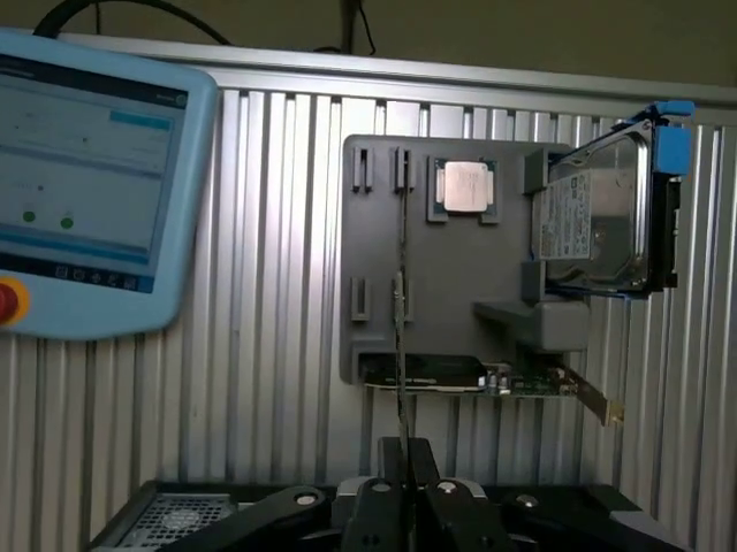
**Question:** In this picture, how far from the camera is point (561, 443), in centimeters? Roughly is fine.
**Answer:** 42 cm

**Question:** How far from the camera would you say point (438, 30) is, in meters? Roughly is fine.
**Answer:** 1.26 m

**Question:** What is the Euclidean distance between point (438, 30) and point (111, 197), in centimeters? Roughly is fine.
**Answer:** 118 cm

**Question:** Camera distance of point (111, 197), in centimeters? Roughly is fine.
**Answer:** 35 cm

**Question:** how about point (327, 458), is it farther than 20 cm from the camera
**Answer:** Yes

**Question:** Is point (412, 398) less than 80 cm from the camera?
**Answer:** Yes

